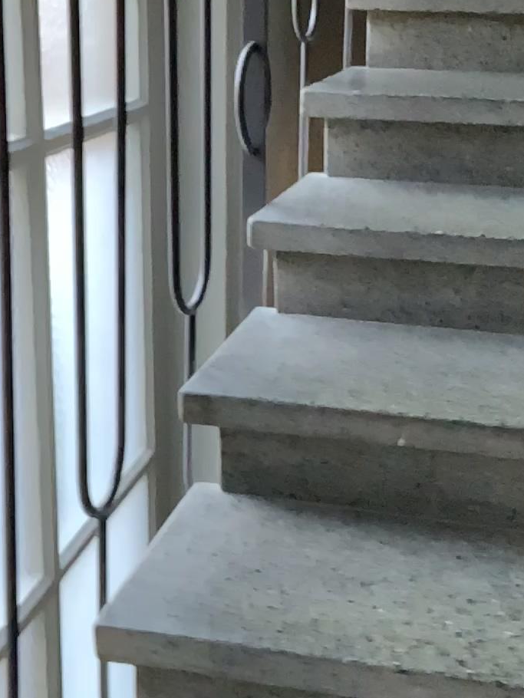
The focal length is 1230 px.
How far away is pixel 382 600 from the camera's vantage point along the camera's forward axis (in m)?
1.48

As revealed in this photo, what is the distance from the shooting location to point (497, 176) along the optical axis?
2107 millimetres

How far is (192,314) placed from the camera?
3.03 meters

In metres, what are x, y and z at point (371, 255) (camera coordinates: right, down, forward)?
(0.17, -0.14, 1.88)

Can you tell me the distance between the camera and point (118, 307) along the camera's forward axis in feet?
9.05

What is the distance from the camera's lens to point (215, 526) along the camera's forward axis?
5.48 feet

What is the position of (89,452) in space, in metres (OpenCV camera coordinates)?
(-0.35, 0.21, 2.52)

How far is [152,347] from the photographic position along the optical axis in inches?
117

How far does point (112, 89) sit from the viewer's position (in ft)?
8.08

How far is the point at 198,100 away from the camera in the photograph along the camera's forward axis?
2861 millimetres

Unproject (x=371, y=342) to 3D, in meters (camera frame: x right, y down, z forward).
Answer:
(0.16, -0.01, 1.84)

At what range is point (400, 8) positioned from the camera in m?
2.43
